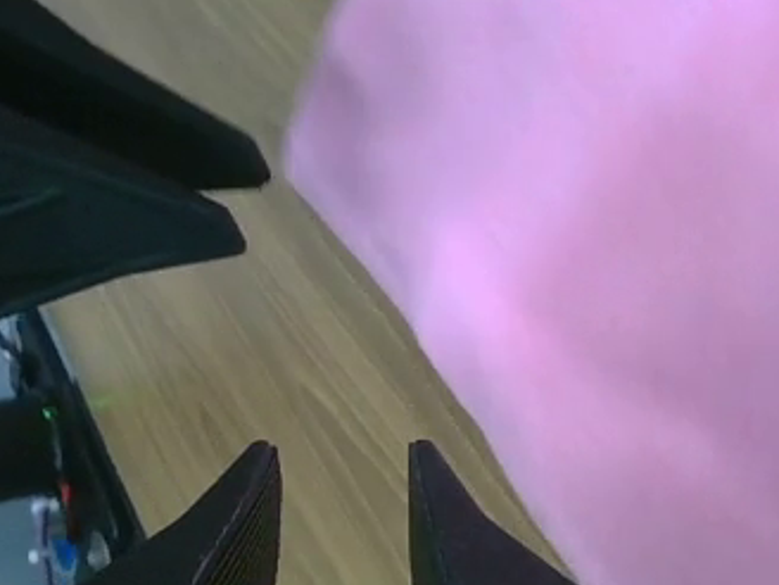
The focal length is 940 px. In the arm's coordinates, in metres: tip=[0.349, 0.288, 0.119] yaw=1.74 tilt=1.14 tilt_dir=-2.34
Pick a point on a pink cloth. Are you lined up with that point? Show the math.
Pink cloth: at (716, 117)
Going straight down, the gripper lands at: (674, 410)
Offset right in the picture ≈ 0.011 m
Offset up in the picture ≈ 0.061 m
Picture right, in the arm's axes = (cos(yaw), sin(yaw)) = (cos(1.74), sin(1.74)) = (-0.168, 0.986)
Picture up, in the arm's axes = (-sin(yaw), cos(yaw)) = (-0.986, -0.168)
Move = offset right × picture right + offset up × picture up = 0.011 × (-0.168, 0.986) + 0.061 × (-0.986, -0.168) = (-0.062, 0.001) m
Goal = tip + move = (0.349, 0.288) + (-0.062, 0.001) = (0.287, 0.289) m
Distance to move = √((-0.062)² + 0.001²) = 0.062 m
Lined up (within 0.02 m)? 0.062 ≥ 0.02, so no
